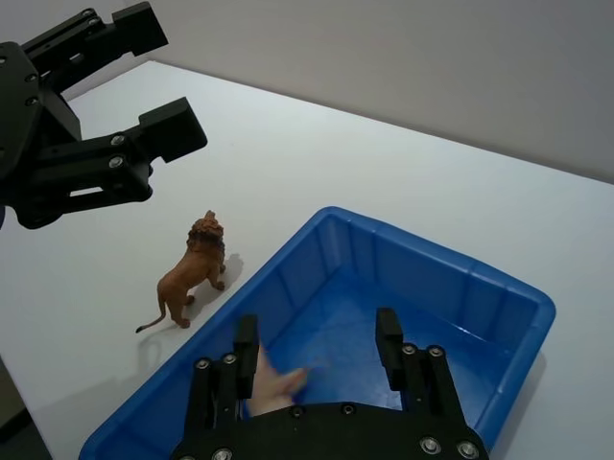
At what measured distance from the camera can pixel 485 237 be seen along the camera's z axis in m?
0.357

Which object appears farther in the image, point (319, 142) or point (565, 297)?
point (319, 142)

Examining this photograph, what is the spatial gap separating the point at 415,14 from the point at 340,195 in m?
0.213

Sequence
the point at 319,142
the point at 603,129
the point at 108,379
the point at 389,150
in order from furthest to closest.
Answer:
the point at 319,142, the point at 389,150, the point at 603,129, the point at 108,379

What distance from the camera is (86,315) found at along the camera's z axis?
0.378m

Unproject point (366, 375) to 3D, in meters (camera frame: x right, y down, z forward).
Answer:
(0.047, 0.110, 0.285)

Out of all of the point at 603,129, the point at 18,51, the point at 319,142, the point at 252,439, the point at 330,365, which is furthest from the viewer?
the point at 319,142

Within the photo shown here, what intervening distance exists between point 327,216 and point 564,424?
215mm

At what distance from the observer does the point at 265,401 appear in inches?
10.26

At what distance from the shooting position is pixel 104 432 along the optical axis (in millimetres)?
218

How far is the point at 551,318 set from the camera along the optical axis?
220mm

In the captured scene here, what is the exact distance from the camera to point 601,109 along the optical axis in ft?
1.140

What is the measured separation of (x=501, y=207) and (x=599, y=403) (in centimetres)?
18.9

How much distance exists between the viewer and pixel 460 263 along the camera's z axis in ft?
0.838

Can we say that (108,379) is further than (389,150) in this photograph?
No

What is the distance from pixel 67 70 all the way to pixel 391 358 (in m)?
0.195

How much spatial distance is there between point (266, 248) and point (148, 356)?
0.494 ft

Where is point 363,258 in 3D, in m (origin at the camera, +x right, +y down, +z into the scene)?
(0.050, 0.024, 0.321)

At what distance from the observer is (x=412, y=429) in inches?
4.44

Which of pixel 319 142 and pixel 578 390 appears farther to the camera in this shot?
pixel 319 142

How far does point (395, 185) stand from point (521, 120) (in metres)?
0.148

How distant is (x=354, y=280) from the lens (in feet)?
1.126

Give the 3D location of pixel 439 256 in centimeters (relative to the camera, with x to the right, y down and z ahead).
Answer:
(9.4, 1.8, 26.3)
